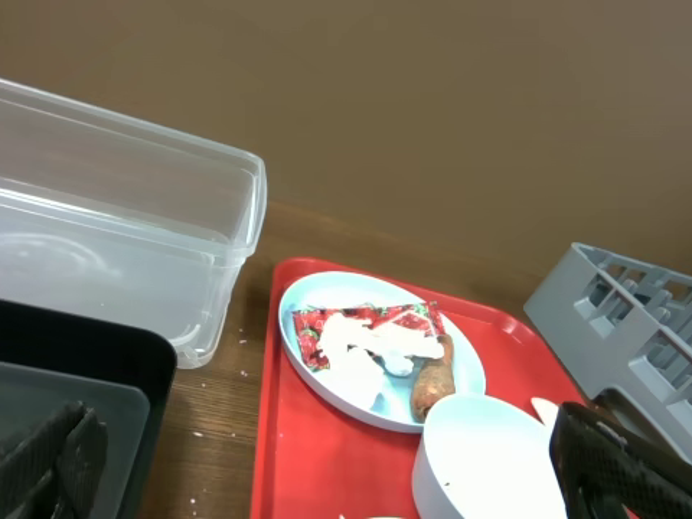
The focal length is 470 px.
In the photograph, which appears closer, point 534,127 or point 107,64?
point 107,64

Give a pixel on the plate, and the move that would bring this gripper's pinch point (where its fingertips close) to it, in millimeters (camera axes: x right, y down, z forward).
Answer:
(402, 413), offset (47, 81, 255)

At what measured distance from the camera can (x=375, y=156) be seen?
59.9 centimetres

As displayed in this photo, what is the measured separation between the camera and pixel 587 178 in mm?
642

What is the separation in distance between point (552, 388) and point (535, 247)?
0.285 meters

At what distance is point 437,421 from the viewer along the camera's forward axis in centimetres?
29.4

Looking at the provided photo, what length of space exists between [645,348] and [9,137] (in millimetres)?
592

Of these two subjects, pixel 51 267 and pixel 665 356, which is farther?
pixel 665 356

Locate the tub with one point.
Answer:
(54, 216)

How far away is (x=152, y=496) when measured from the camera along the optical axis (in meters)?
0.239

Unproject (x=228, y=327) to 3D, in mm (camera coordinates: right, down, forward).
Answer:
(-94, 55, 372)

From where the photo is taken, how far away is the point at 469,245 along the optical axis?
0.682 meters

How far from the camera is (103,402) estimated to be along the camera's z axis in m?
0.273

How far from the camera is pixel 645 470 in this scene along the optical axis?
0.069 m

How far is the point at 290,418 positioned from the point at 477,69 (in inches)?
17.85

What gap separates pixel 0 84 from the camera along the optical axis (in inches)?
14.23

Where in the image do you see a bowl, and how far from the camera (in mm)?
(486, 462), 324 mm

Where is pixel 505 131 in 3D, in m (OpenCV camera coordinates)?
(0.201, -0.161, 0.599)

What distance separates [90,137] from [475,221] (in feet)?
1.593

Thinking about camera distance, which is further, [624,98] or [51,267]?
[624,98]
